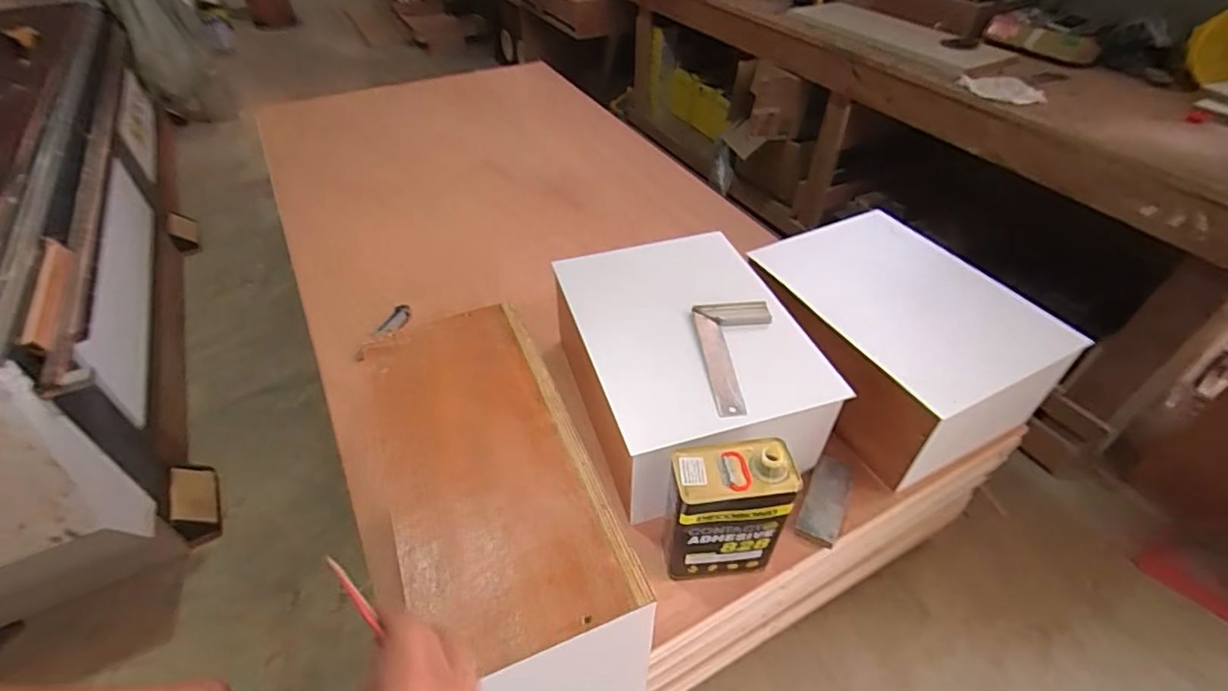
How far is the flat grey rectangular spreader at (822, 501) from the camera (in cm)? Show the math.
Endpoints: (840, 461), (812, 541)
Real size ≈ 15.0 cm
Size in the image = √((840 - 812)² + (541 - 461)²) = 85 px
Focal length ≈ 570 px
Distance = focal length × real size / size in the image = 570 × 15.0 / 85 = 100.6 cm
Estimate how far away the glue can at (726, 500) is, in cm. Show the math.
Endpoints: (735, 442), (735, 572)
Real size ≈ 19.8 cm
Size in the image = 572 - 442 = 130 px
Distance = focal length × real size / size in the image = 570 × 19.8 / 130 = 86.8 cm
